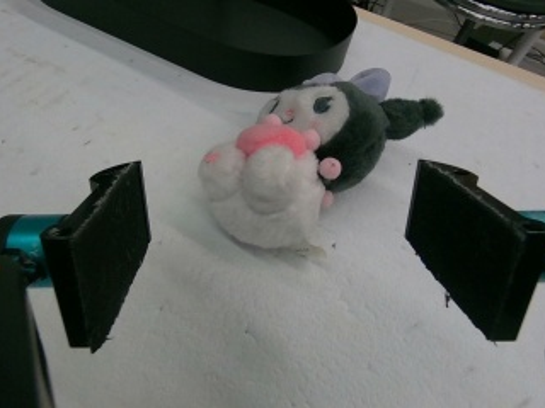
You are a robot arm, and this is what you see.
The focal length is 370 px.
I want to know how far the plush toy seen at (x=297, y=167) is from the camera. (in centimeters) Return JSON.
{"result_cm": 14.8}

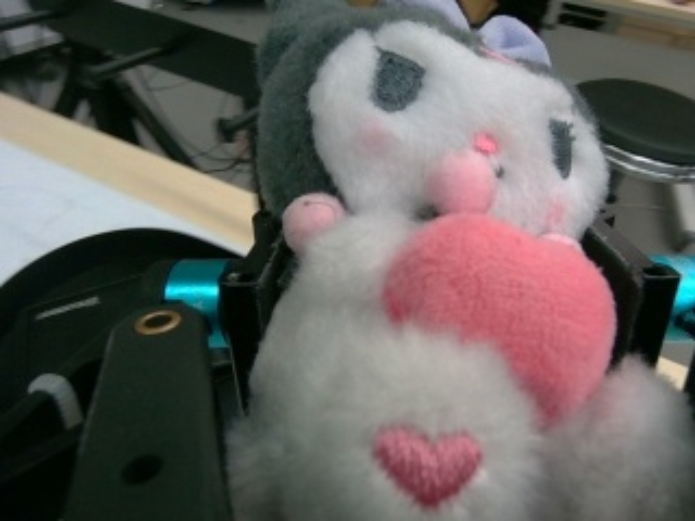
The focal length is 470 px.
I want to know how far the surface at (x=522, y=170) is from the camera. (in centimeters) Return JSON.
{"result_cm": 8.0}

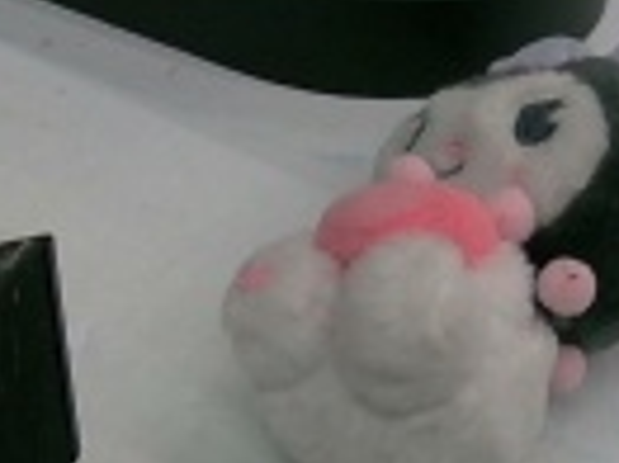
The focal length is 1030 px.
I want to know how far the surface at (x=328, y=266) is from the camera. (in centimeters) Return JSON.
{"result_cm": 16.7}

